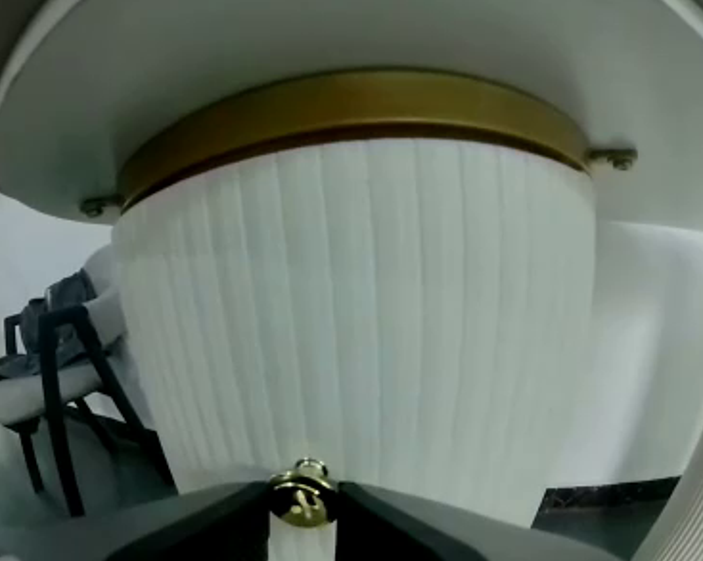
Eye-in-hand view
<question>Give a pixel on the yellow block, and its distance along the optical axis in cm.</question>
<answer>Not in view</answer>
<question>i need the depth for the small gold knob</question>
<answer>8.0 centimeters</answer>
